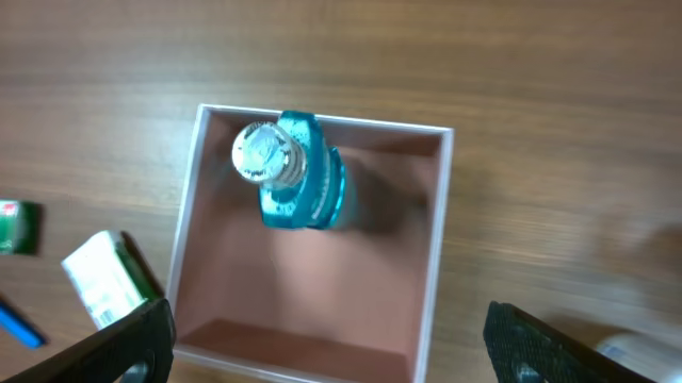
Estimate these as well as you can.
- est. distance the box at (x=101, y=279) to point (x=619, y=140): 0.507 meters
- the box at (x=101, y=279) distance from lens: 0.335 meters
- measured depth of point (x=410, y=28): 0.351 meters
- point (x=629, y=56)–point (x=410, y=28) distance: 0.204 meters
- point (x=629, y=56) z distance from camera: 0.320 meters
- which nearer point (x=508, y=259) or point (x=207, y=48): Point (x=508, y=259)
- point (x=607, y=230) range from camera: 0.306 meters
